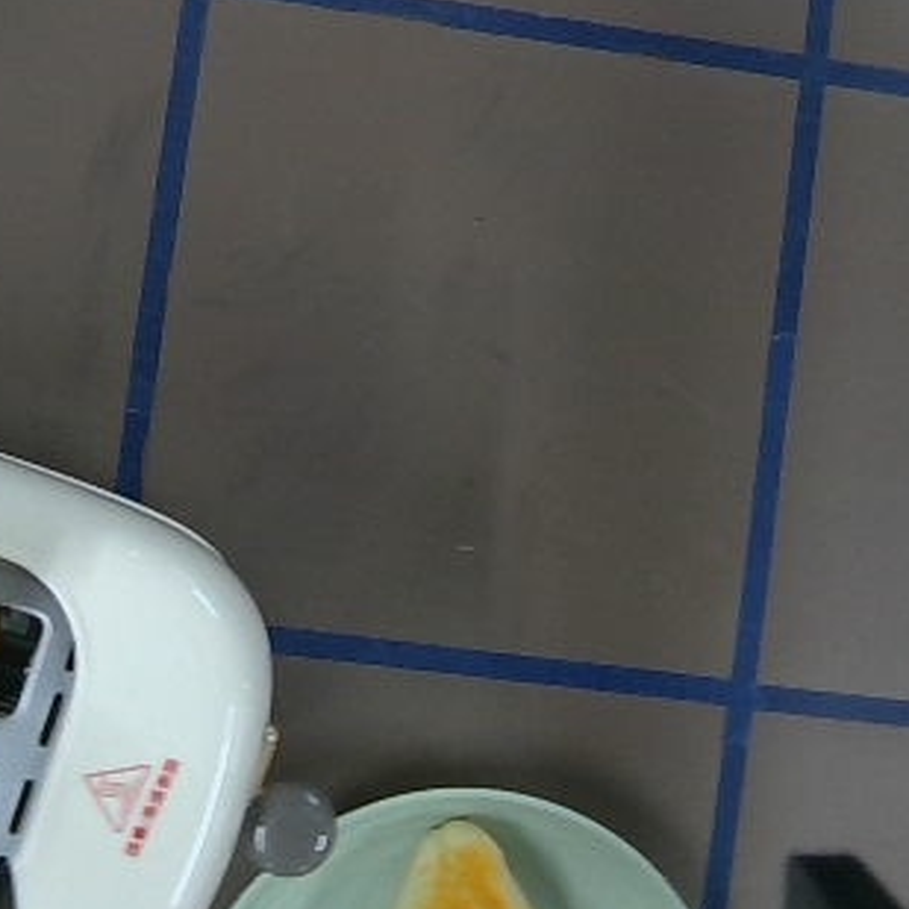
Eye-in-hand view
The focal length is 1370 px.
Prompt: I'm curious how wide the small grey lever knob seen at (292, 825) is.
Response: I'd put it at 23mm.

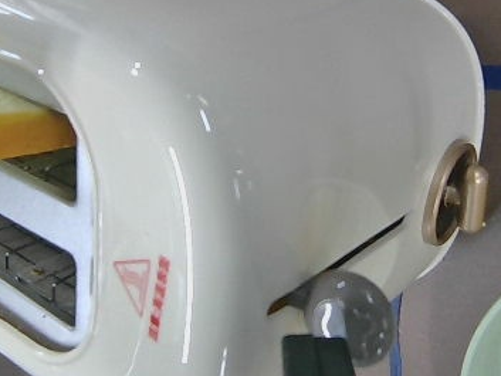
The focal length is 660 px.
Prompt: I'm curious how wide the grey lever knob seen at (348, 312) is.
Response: I'd put it at 15mm.

